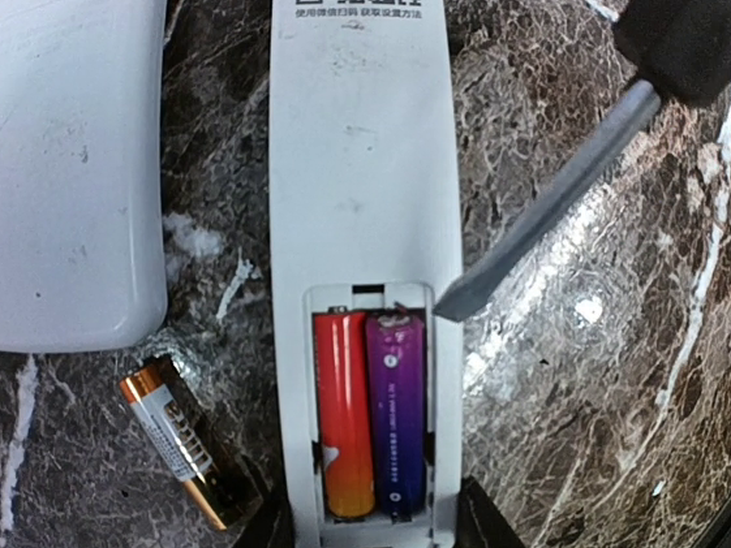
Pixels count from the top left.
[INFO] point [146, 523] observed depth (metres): 0.10
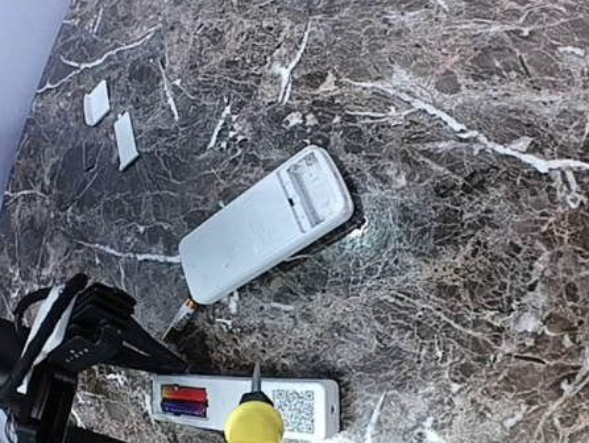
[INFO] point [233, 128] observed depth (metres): 0.35
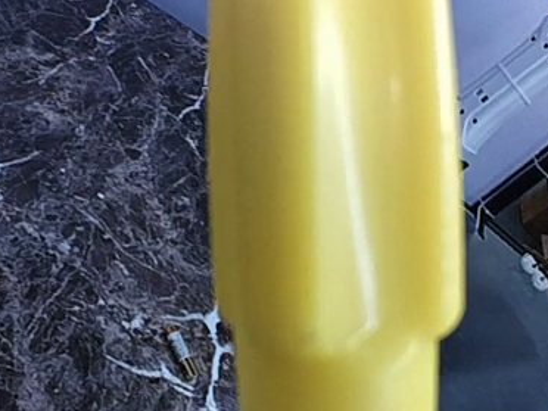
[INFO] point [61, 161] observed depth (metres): 0.41
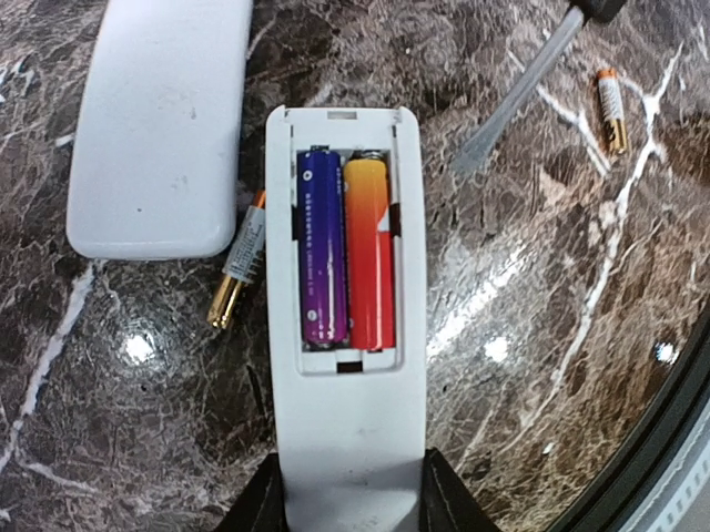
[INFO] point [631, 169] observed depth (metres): 0.14
